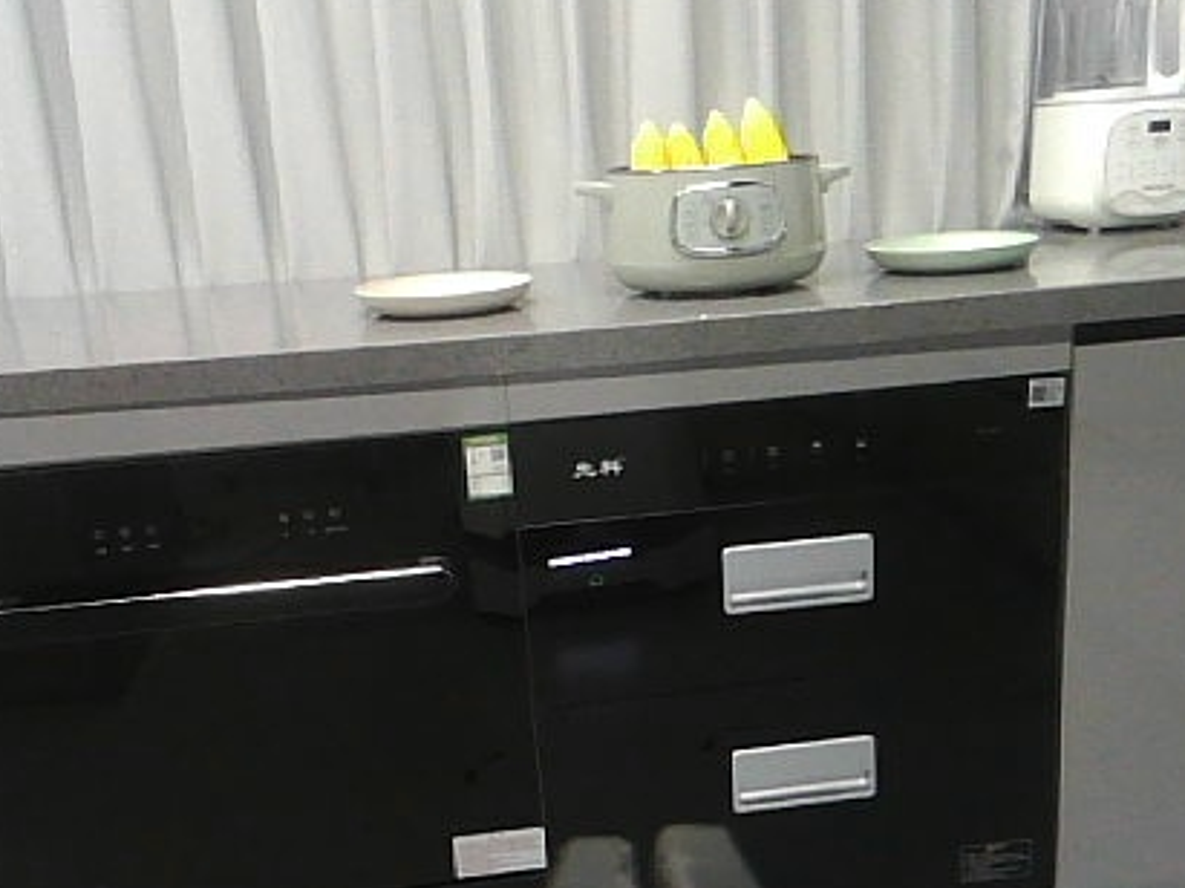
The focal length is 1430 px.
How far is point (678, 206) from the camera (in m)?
1.470
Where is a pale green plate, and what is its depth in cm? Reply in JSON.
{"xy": [955, 249], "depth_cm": 156.5}
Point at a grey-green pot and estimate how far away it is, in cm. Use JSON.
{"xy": [719, 232], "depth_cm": 146.7}
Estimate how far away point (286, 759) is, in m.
1.471
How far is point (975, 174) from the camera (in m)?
2.032
